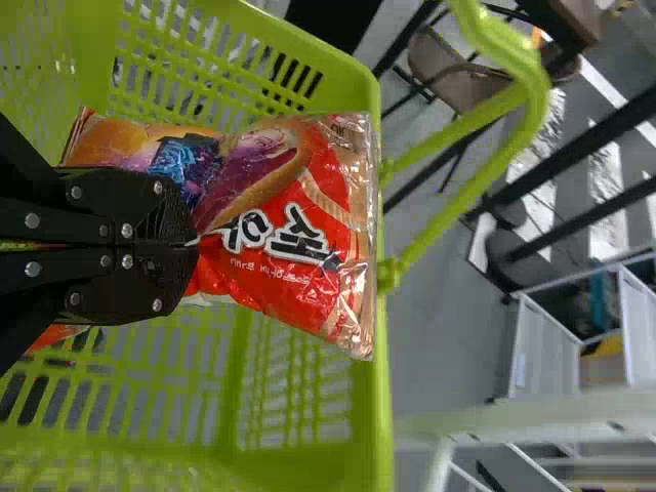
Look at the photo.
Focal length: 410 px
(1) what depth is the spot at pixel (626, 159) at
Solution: 360.4 centimeters
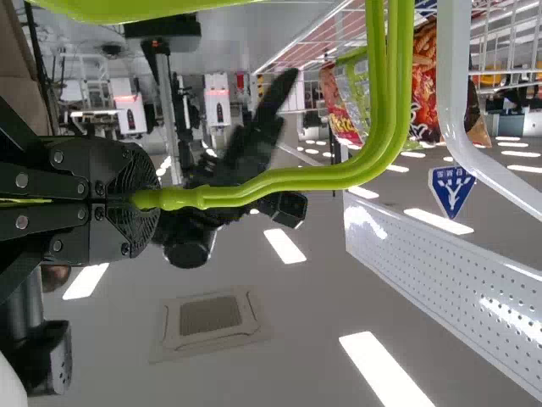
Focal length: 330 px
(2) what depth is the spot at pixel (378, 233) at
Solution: 83.7 centimeters
